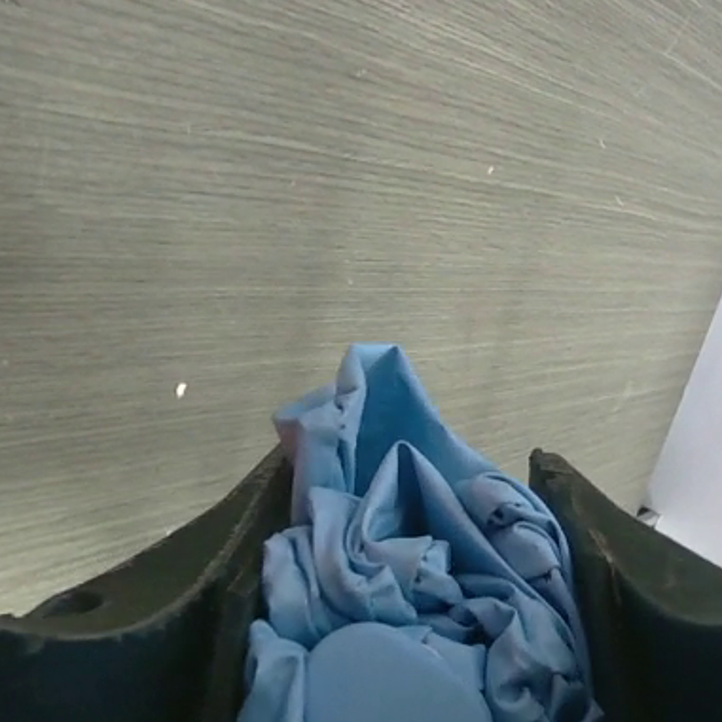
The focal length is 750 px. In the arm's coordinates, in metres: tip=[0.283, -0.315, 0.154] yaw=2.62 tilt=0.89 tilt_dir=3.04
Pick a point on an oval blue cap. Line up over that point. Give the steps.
Oval blue cap: at (395, 721)
Where the gripper would land: (93, 277)
Error right in the image ≈ -0.053 m, after correcting for the viewing angle (in raw pixels, the point is right of the landing spot)
Error up in the image ≈ 0.020 m, after correcting for the viewing angle (in raw pixels, the point is below the landing spot)
Image right, in the arm's axes = (cos(yaw), sin(yaw)) = (cos(2.62), sin(2.62)) = (-0.867, 0.498)
Image up, in the arm's axes = (-sin(yaw), cos(yaw)) = (-0.498, -0.867)
Move = error right * image right + error up * image up = -0.053 * (-0.867, 0.498) + 0.020 * (-0.498, -0.867) = (0.036, -0.044) m
New position = tip + move = (0.283, -0.315) + (0.036, -0.044) = (0.319, -0.359) m
Length of the move = sqrt(0.036^2 + (-0.044)^2) = 0.057 m
Lined up before the move (within 0.02 m)? 0.057 >= 0.02, so no
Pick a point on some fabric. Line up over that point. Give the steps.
Fabric: at (412, 537)
Where the gripper would land: (93, 277)
Error right in the image ≈ -0.029 m, after correcting for the viewing angle (in raw pixels, the point is right of the landing spot)
Error up in the image ≈ 0.017 m, after correcting for the viewing angle (in raw pixels, the point is below the landing spot)
Image right, in the arm's axes = (cos(yaw), sin(yaw)) = (cos(2.62), sin(2.62)) = (-0.867, 0.498)
Image up, in the arm's axes = (-sin(yaw), cos(yaw)) = (-0.498, -0.867)
Move = error right * image right + error up * image up = -0.029 * (-0.867, 0.498) + 0.017 * (-0.498, -0.867) = (0.017, -0.029) m
New position = tip + move = (0.283, -0.315) + (0.017, -0.029) = (0.300, -0.344) m
Length of the move = sqrt(0.017^2 + (-0.029)^2) = 0.034 m
Lined up before the move (within 0.02 m)? 0.034 >= 0.02, so no
